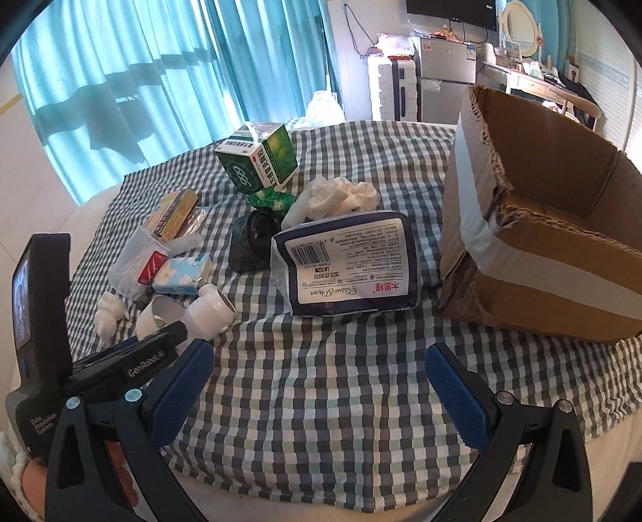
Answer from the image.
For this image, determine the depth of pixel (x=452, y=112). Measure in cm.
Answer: 133.0 centimeters
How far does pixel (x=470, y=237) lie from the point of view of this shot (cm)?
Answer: 13.3 centimeters
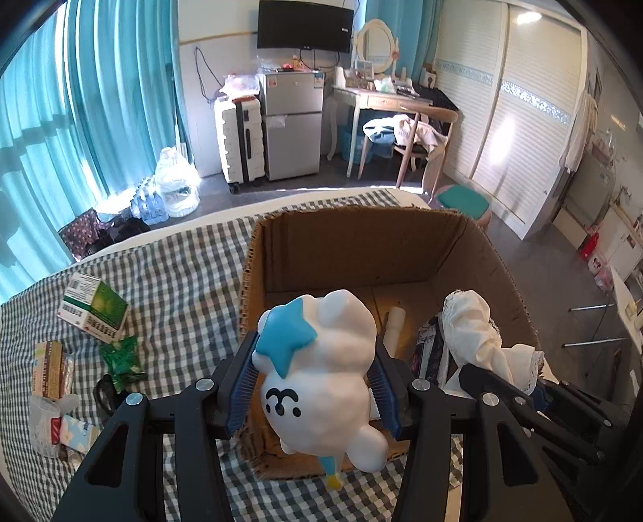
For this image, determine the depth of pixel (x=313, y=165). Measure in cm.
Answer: 174.2 centimeters
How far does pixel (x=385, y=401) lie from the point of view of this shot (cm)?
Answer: 7.7 centimeters
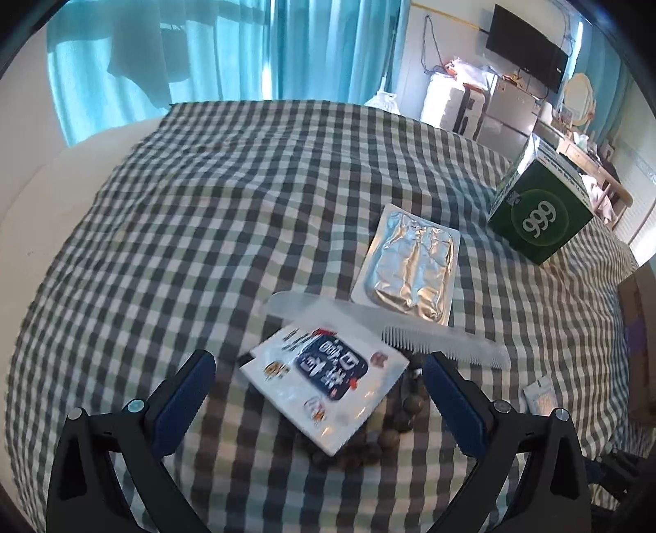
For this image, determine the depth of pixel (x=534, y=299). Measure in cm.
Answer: 16.0 centimeters
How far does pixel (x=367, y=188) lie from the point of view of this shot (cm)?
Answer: 20.5 centimeters
